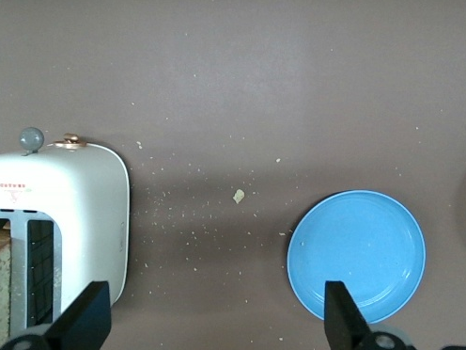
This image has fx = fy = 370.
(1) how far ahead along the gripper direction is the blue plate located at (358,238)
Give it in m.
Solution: 0.355m
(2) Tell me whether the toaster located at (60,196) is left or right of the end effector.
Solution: Left
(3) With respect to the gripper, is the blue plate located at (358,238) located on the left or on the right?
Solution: Right
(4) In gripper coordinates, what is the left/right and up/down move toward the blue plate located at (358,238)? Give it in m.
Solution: 0.179m right, then 0.096m down
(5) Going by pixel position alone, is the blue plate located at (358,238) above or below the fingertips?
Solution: Above
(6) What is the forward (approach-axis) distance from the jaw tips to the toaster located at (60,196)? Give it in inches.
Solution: 7.3in
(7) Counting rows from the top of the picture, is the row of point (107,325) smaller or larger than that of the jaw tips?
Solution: Larger
